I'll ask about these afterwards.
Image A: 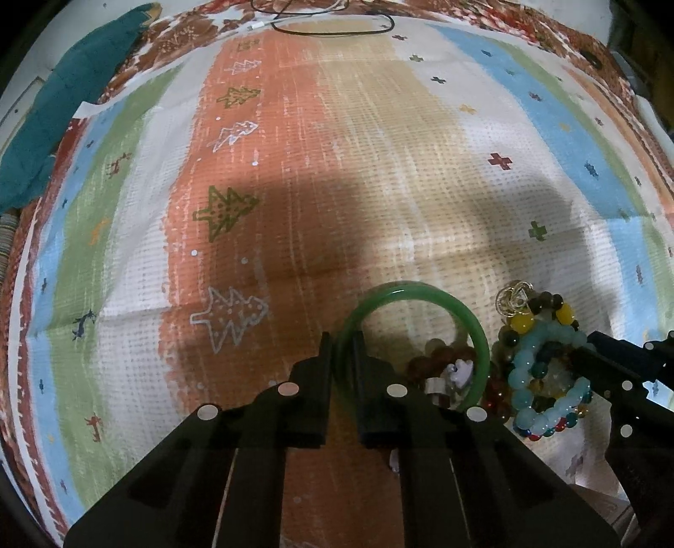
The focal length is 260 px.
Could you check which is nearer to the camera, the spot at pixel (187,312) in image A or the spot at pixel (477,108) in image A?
The spot at pixel (187,312) in image A is nearer.
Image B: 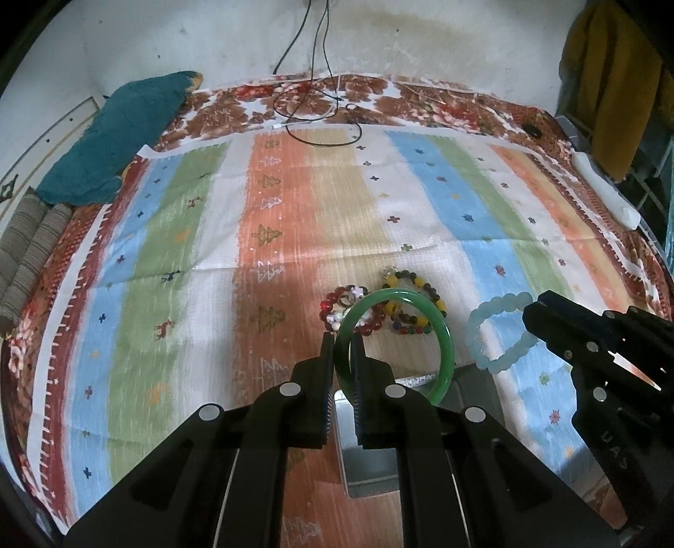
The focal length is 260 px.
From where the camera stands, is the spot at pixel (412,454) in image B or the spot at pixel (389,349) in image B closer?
The spot at pixel (412,454) in image B is nearer the lens.
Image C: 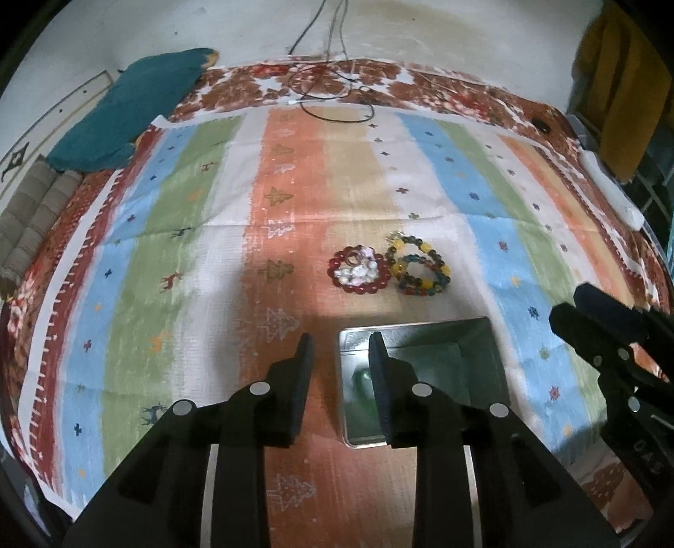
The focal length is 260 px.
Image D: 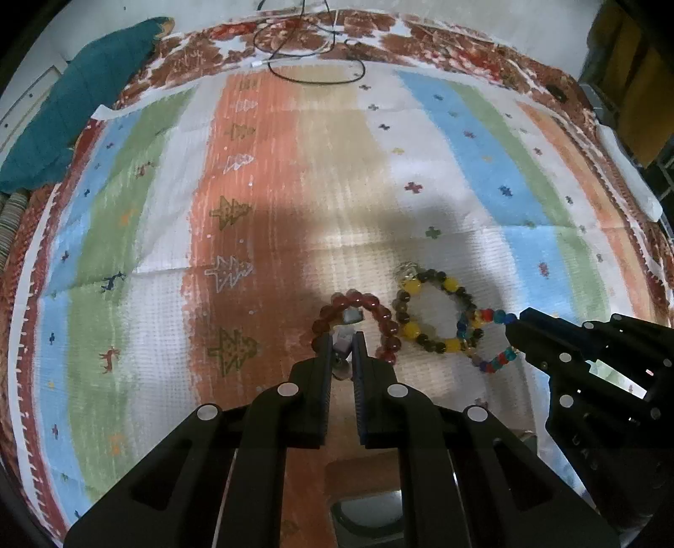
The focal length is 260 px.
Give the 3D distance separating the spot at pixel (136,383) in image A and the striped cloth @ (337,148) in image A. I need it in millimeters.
~193 mm
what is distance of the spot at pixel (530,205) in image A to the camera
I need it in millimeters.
Close to 136 mm.
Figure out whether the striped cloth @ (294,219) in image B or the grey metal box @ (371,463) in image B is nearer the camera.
It looks like the grey metal box is nearer.
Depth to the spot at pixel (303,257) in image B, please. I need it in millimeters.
That's 334 mm.
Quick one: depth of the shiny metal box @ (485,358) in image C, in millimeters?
That's 207 mm.
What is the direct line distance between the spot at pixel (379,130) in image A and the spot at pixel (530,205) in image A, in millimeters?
Around 116 mm.
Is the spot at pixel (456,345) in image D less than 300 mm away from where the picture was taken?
yes
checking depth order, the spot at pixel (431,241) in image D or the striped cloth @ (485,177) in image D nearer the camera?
The spot at pixel (431,241) in image D, by the look of it.
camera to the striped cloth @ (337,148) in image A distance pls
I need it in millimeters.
Depth: 153 mm.
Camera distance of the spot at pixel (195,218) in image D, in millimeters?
222 mm, roughly.
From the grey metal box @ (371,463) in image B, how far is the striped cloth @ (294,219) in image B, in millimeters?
Approximately 330 mm.
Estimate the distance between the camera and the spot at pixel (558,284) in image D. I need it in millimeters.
232 mm or so.
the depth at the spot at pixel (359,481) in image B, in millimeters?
Estimated at 186 mm.
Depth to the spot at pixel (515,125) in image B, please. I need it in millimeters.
I'd estimate 709 mm.
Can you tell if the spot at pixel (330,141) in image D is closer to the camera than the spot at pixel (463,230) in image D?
no
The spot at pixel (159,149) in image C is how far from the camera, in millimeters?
I'd estimate 435 mm.
